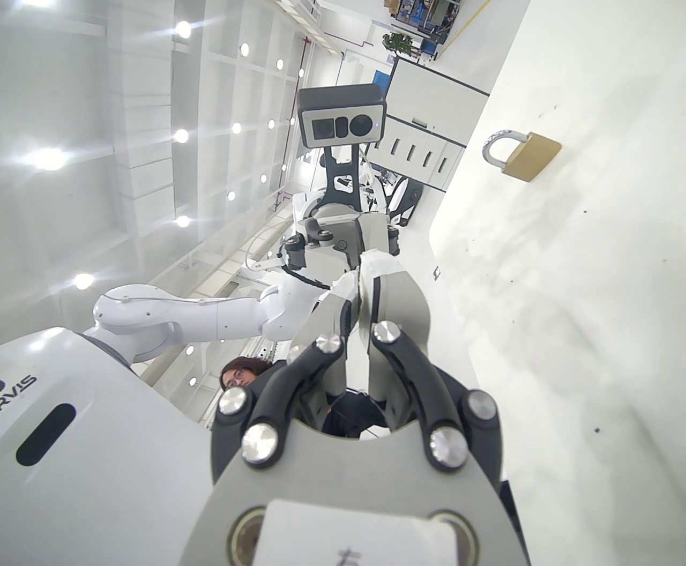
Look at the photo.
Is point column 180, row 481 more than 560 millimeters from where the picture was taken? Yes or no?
No.
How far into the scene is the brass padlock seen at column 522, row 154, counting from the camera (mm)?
246 millimeters.
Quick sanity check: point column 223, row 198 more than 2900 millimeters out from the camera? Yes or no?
Yes.
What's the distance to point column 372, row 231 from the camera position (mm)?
196 millimeters.
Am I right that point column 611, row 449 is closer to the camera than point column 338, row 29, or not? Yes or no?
Yes.
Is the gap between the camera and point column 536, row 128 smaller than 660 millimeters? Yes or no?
Yes.
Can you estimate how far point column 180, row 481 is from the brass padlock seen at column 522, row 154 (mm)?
538 millimeters.
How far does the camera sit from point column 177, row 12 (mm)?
2871 millimeters.
